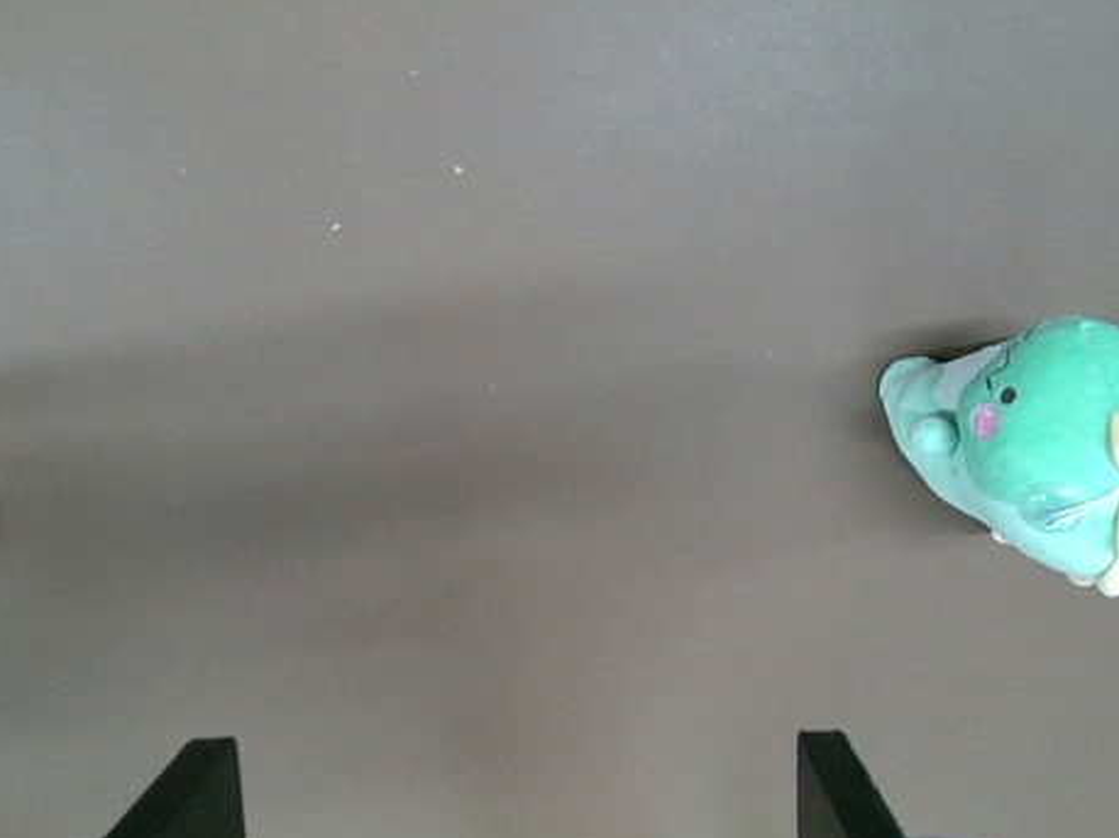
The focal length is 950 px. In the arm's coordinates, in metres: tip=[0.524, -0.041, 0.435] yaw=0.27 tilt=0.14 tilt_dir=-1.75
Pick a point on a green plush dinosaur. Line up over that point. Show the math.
Green plush dinosaur: pixel (1051, 440)
Where the gripper would land: (600, 335)
Gap right in the image ≈ 0.205 m
Gap up in the image ≈ -0.020 m
Image right, in the arm's axes = (cos(yaw), sin(yaw)) = (cos(0.27), sin(0.27)) = (0.964, 0.267)
Image up, in the arm's axes = (-sin(yaw), cos(yaw)) = (-0.267, 0.964)
Move = gap right × image right + gap up × image up = 0.205 × (0.964, 0.267) + (-0.020) × (-0.267, 0.964) = (0.203, 0.035) m
Target = tip + move = (0.524, -0.041) + (0.203, 0.035) = (0.727, -0.006) m
Distance to move = √(0.203² + 0.035²) = 0.206 m
Lined up before moving (within 0.02 m)? 0.206 ≥ 0.02, so no
